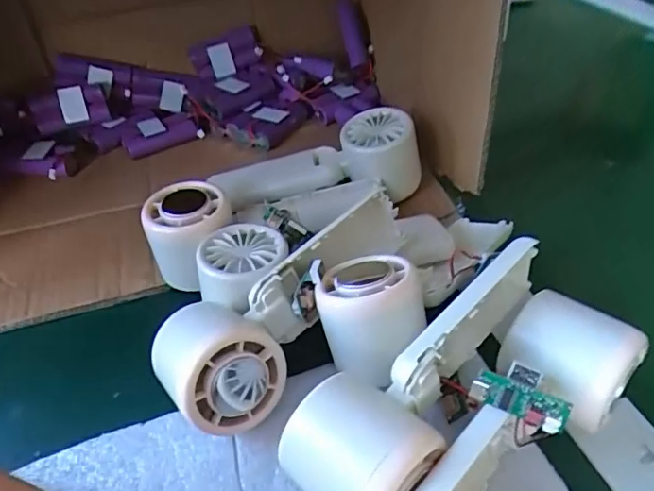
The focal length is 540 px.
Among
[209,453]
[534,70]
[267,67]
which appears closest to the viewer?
[209,453]

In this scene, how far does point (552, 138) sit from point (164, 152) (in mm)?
1094

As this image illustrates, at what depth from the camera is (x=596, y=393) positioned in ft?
0.837

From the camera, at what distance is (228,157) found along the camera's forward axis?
51.0cm

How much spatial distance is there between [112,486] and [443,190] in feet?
0.980

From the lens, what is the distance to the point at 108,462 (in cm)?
27.7

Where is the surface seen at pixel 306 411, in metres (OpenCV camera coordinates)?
(-0.009, 0.073, 0.238)

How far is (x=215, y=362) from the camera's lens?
262 mm

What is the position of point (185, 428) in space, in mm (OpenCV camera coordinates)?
(-73, 95, 283)

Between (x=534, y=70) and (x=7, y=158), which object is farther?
(x=534, y=70)

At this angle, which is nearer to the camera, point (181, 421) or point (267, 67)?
point (181, 421)

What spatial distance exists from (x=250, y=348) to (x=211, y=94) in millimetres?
354

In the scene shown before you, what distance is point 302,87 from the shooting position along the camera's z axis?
53.2 cm

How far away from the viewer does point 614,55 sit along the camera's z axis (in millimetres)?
1150

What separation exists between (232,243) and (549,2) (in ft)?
2.892

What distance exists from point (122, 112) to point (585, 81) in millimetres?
1043

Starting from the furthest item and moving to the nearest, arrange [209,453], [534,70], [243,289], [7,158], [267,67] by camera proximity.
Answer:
[534,70] > [267,67] > [7,158] > [243,289] > [209,453]

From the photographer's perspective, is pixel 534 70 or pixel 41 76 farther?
pixel 534 70

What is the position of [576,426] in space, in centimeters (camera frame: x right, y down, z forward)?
(12.0, 8.8, 26.3)

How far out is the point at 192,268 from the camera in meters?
0.351

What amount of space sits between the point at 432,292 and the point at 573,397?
3.66 inches

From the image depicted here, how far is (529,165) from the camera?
4.622ft

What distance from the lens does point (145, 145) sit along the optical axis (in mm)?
511
